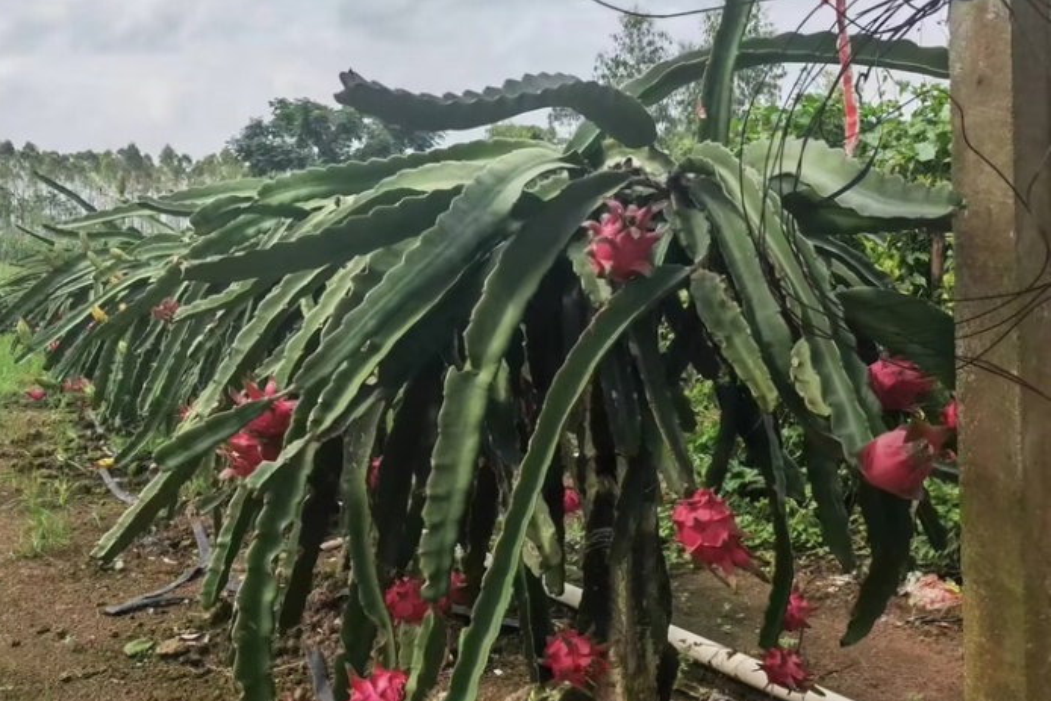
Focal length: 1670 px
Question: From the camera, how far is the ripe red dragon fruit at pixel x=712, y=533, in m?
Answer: 2.262 m.

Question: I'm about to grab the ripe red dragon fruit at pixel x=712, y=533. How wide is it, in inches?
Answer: 3.2 in.

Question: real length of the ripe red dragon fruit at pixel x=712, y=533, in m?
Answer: 0.135 m.

